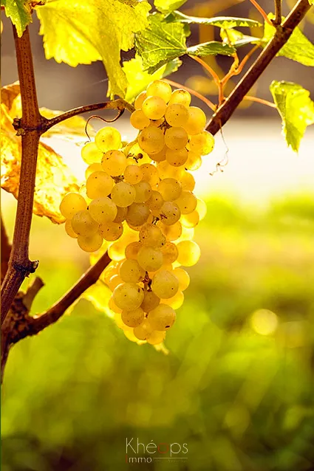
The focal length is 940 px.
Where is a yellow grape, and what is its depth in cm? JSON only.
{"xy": [128, 296], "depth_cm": 49.4}
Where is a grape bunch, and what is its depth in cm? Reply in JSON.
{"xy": [144, 209], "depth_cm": 48.6}
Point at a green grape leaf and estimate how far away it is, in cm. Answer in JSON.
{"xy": [213, 21], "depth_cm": 55.4}
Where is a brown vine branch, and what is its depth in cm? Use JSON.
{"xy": [88, 108], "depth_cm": 48.5}
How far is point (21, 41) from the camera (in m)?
0.486
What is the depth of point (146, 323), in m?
0.508
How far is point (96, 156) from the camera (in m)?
0.510
